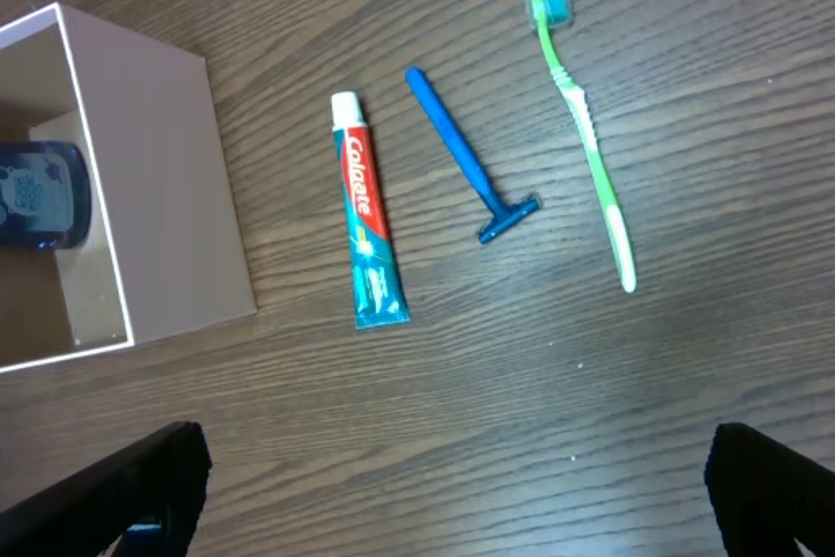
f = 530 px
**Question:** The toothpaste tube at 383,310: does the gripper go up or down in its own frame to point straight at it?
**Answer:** down

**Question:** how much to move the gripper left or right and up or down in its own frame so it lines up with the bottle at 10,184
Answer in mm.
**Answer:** left by 299 mm and down by 28 mm

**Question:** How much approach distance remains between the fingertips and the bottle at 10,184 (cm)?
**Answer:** 26.9 cm

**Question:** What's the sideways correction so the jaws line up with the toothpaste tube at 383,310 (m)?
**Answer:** left by 0.043 m

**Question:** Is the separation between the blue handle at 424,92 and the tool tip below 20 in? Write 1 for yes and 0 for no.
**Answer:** 1

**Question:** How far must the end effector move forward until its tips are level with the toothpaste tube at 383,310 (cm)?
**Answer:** 21.8 cm

